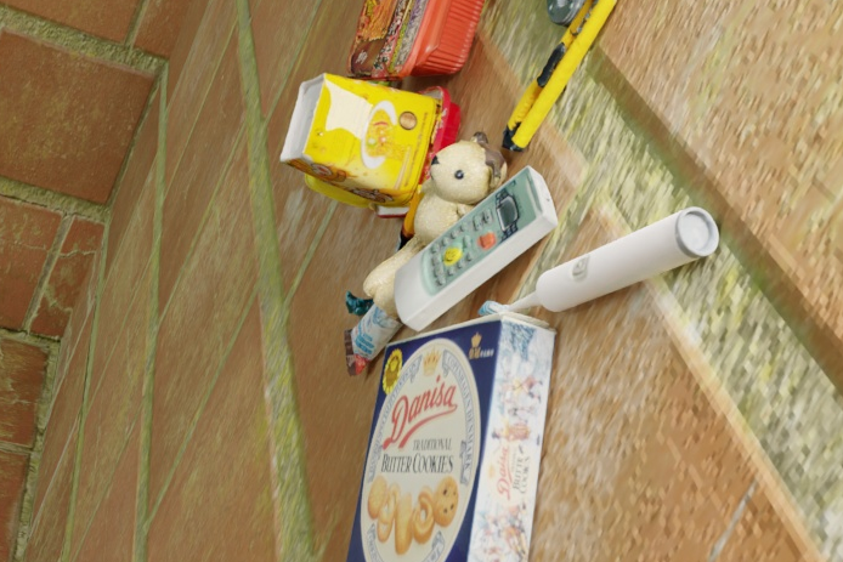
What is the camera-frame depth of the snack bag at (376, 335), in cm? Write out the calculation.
Edges: (394, 317), (349, 373)
Real size parallel to the image plane: about 6.1 cm
Apparent size = sqrt((394 - 349)^2 + (373 - 317)^2) = 72 px
Focal length: about 1110 px
Depth = focal length * real size / apparent size = 1110 * 6.1 / 72 = 94.0 cm
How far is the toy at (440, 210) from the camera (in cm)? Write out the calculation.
Edges: (489, 143), (367, 296)
Real size parallel to the image plane: about 14.8 cm
Apparent size = sqrt((489 - 367)^2 + (296 - 143)^2) = 196 px
Depth = focal length * real size / apparent size = 1110 * 14.8 / 196 = 83.8 cm
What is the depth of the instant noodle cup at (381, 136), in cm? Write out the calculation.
Edges: (298, 93), (456, 141)
Real size parallel to the image plane: about 14.3 cm
Apparent size = sqrt((456 - 298)^2 + (141 - 93)^2) = 165 px
Depth = focal length * real size / apparent size = 1110 * 14.3 / 165 = 96.2 cm
